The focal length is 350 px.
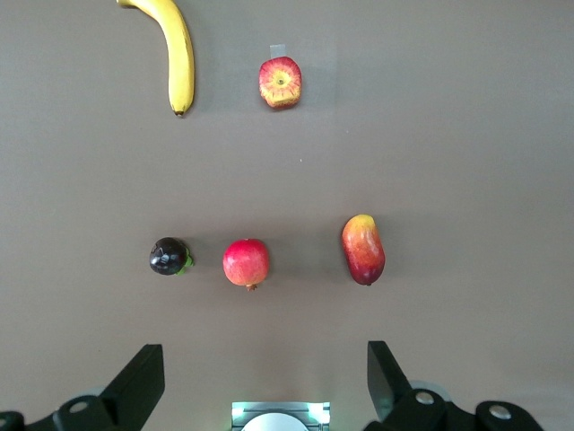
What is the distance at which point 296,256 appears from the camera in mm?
617

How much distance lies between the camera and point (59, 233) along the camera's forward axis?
604mm

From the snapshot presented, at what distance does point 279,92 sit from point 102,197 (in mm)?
349

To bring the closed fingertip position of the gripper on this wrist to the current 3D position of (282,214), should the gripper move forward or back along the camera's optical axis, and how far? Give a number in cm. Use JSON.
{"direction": "forward", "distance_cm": 43.6}

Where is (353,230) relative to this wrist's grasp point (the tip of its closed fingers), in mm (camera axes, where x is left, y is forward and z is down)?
(-115, 404, -44)

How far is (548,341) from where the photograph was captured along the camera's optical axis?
661mm

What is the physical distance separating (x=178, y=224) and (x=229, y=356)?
270 millimetres

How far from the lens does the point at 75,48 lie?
1.767 ft

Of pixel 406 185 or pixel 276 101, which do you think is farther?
pixel 406 185

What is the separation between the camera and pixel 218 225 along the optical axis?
1.981ft

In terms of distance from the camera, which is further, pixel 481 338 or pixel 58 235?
pixel 481 338

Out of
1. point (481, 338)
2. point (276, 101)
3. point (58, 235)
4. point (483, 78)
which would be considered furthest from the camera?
point (481, 338)

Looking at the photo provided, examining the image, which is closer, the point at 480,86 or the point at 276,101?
the point at 276,101

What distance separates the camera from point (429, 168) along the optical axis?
0.586 meters

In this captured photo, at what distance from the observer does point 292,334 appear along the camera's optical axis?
0.651 meters

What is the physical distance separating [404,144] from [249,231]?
0.986ft

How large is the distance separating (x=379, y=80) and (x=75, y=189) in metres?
0.537

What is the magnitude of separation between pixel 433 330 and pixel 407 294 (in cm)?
9.4

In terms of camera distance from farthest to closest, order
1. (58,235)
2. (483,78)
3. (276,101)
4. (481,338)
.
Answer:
1. (481,338)
2. (58,235)
3. (483,78)
4. (276,101)

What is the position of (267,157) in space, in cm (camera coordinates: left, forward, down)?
(3.7, 57.9, -10.3)

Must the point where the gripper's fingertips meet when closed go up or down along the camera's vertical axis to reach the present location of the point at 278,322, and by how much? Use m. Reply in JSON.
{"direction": "down", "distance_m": 0.130}

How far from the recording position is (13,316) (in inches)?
25.08

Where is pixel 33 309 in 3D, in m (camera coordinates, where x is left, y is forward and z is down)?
(0.472, 0.634, 0.165)

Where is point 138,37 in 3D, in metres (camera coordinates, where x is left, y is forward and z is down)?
(0.235, 0.536, -0.283)

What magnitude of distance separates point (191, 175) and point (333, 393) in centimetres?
49.6

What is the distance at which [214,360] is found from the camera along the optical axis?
2.171 ft

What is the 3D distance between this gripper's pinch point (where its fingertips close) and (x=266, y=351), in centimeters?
53.0
